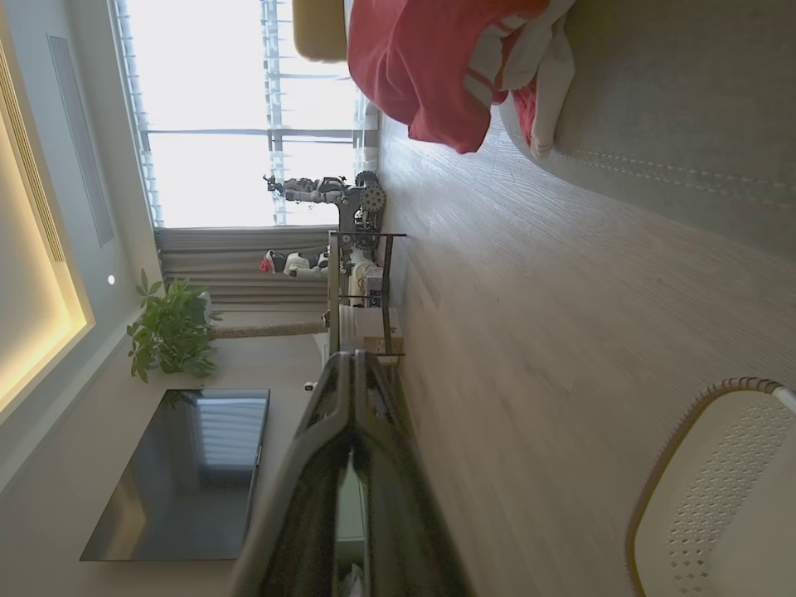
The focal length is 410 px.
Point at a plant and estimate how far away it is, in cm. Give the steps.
Pixel: (172, 332)
Opposite edges: (127, 326), (206, 320)
Span in the image = √((206 - 127)² + (326 - 320)²) = 79 px
Actual span ≈ 71.2 cm
Depth = focal length × actual span / span in the image = 410 × 71.2 / 79 = 369.5 cm
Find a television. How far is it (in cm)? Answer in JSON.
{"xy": [175, 516], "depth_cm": 225.2}
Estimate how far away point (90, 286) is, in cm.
363.3
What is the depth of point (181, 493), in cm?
236.8
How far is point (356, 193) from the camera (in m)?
3.379
